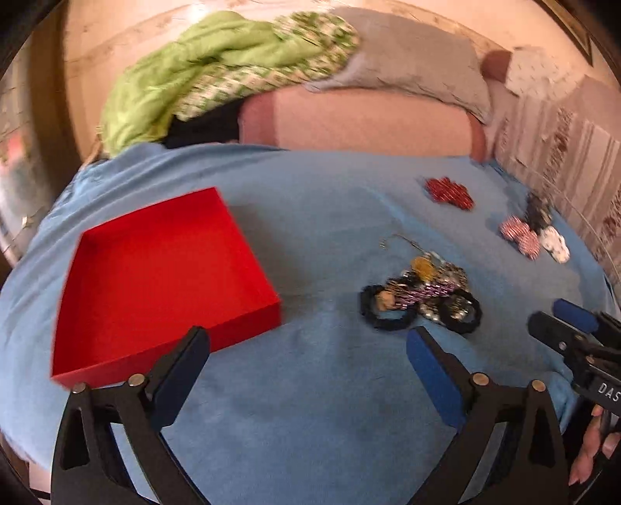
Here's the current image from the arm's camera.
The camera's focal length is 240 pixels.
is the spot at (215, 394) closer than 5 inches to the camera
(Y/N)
N
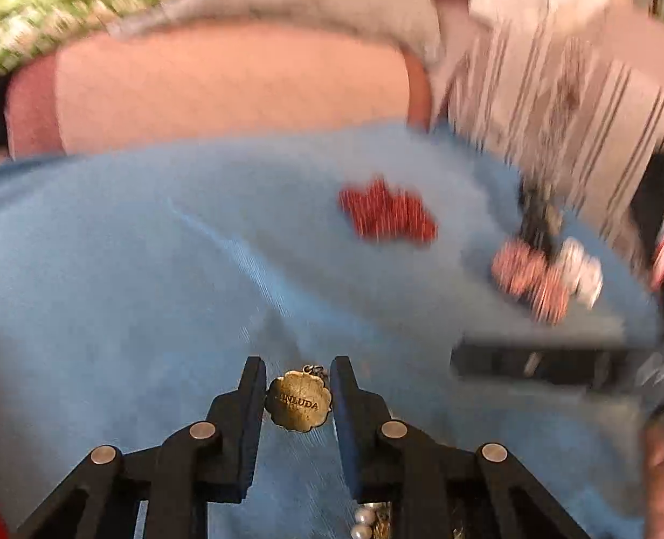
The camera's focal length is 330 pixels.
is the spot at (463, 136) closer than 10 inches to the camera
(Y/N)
N
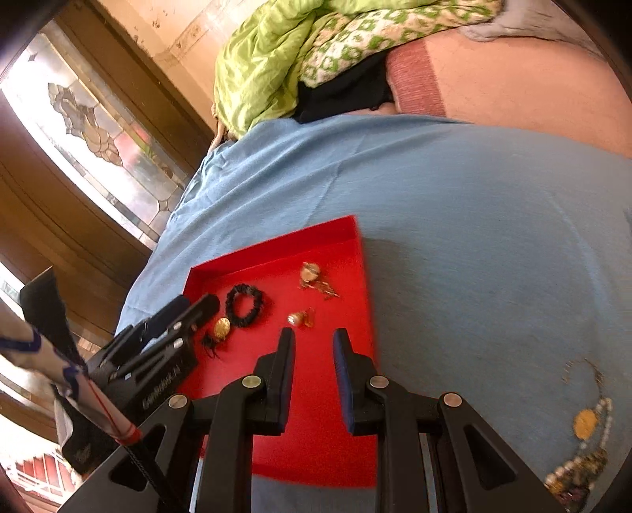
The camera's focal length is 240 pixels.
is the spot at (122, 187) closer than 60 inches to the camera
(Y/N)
Y
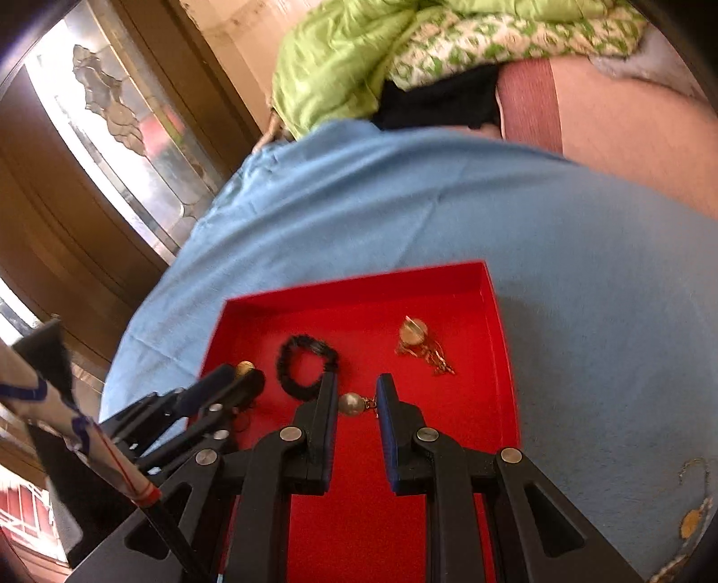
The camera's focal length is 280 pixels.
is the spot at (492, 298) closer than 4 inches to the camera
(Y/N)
N
